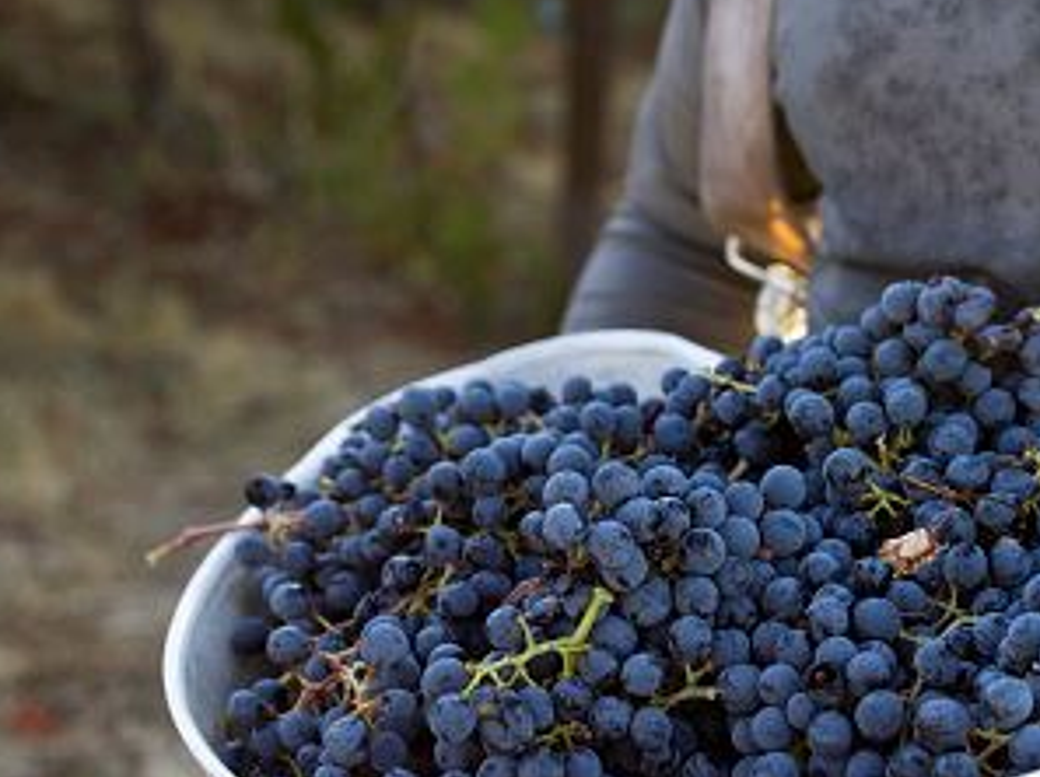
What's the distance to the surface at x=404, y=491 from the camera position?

47.1in.

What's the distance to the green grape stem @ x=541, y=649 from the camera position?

42.1in.

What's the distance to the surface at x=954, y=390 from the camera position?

45.9in.

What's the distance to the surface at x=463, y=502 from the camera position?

46.0in.

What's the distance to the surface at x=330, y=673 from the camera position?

44.5in.

